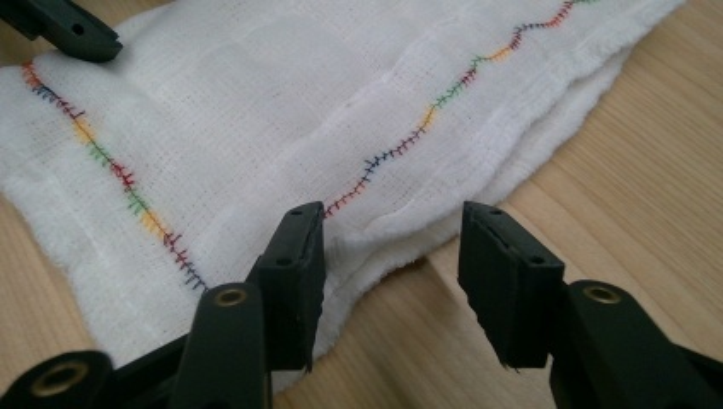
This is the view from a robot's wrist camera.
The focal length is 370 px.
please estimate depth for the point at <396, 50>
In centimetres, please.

13.5 centimetres

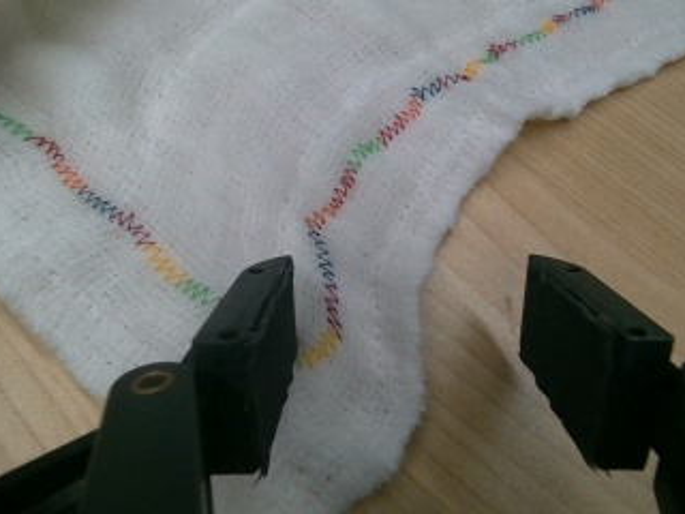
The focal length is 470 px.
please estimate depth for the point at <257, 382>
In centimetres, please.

6.9 centimetres

